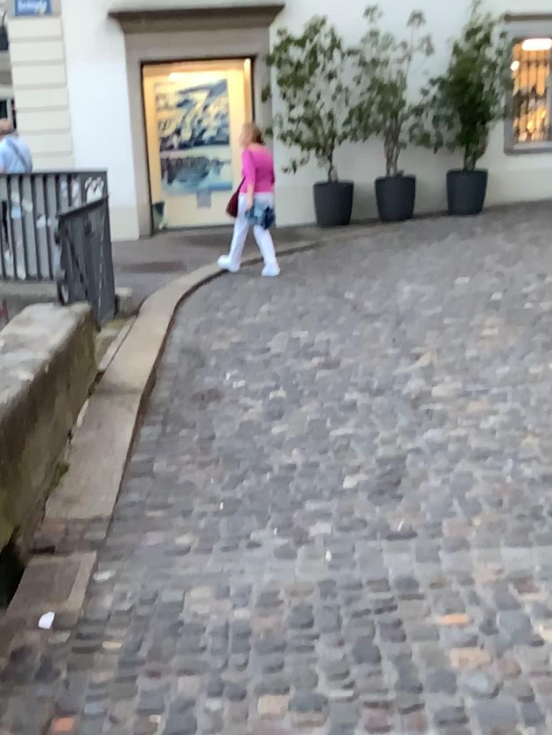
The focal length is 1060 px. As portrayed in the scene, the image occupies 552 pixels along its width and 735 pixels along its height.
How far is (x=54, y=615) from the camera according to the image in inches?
144

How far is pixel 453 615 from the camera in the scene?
3438 millimetres

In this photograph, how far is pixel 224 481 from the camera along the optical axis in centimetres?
496

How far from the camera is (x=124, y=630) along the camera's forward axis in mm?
3503

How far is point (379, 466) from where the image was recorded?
5002 millimetres

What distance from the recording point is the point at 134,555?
13.6 feet

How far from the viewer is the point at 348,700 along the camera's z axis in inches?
116

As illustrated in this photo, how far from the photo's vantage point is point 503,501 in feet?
14.6

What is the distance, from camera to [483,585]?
3651 millimetres
